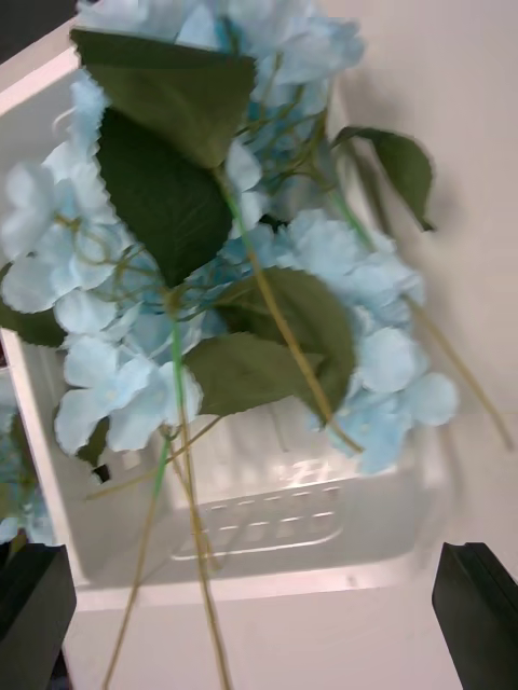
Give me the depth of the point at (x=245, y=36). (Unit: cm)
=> 22.4 centimeters.
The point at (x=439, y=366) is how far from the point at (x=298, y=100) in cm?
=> 21.6 centimeters.
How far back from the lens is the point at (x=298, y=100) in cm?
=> 25.8 centimeters.
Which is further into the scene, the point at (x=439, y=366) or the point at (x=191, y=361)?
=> The point at (x=439, y=366).
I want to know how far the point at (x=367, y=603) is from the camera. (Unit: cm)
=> 35.7 centimeters.
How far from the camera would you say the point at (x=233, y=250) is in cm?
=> 26.2 centimeters.
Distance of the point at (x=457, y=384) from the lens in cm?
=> 32.6 centimeters.
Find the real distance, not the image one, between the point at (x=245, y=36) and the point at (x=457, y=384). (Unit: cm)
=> 27.3 centimeters.
